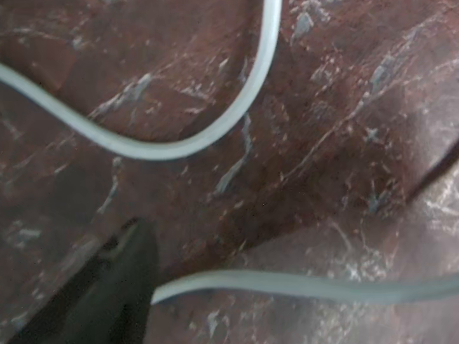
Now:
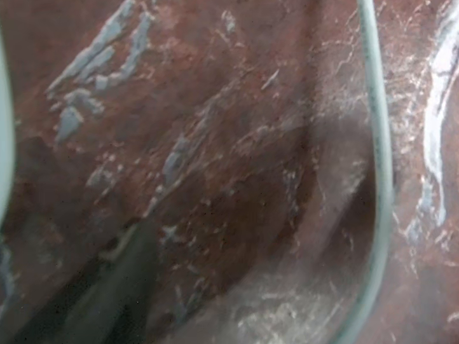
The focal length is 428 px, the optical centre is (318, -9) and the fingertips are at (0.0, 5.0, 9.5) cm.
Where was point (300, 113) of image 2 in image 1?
out of view
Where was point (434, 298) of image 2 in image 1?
out of view
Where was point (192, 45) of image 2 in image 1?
out of view
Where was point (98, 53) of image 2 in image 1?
out of view
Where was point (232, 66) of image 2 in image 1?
[437, 1]
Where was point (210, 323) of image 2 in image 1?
[394, 220]
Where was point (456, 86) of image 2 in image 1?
out of view
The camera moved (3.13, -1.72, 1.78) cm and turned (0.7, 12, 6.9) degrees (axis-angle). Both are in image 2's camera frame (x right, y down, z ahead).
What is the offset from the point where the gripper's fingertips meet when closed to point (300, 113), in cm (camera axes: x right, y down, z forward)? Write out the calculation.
Same point in image 1: out of view, so can't triangulate
Depth ≈ 11.8 cm
Right of the camera ≈ -0.5 cm
Down from the camera ≈ 3.1 cm
Offset = (right, down, depth) - fingertips = (-0.5, 3.1, 11.8) - (0.0, 5.0, 9.5) = (-0.5, -1.9, 2.3) cm
Would closing now pinch that exact spot? no
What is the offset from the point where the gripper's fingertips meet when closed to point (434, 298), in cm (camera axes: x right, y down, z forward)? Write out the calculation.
Same point in image 1: out of view, so can't triangulate
Depth ≈ 12.4 cm
Right of the camera ≈ 3.4 cm
Down from the camera ≈ 8.3 cm
Offset = (right, down, depth) - fingertips = (3.4, 8.3, 12.4) - (0.0, 5.0, 9.5) = (3.4, 3.3, 2.9) cm
Would closing now pinch that exact spot? no
